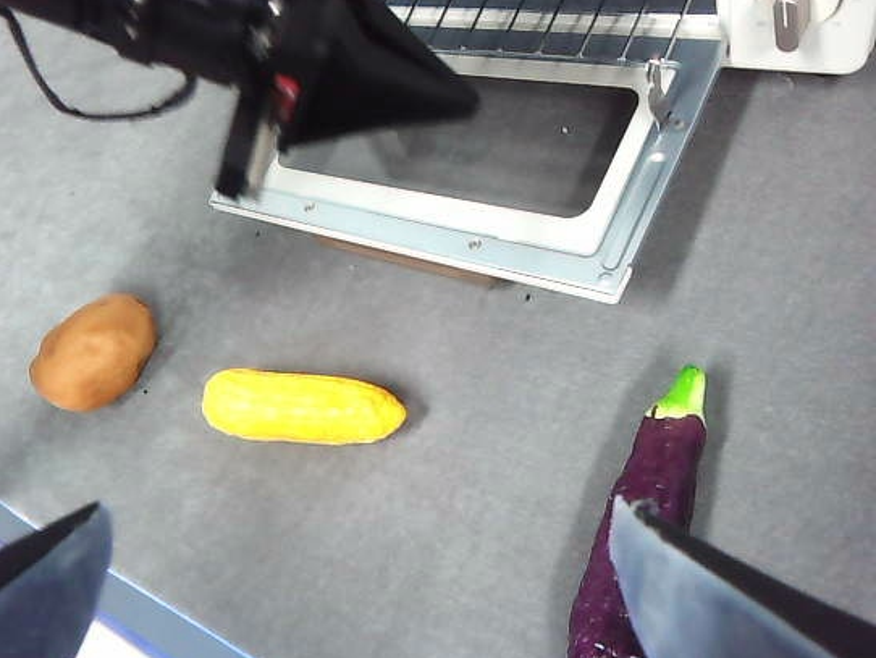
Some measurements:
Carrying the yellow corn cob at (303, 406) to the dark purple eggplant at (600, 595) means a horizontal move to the right in the frame.
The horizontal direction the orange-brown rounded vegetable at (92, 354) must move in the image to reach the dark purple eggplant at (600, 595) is right.
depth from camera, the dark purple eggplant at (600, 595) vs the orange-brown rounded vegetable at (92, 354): closer
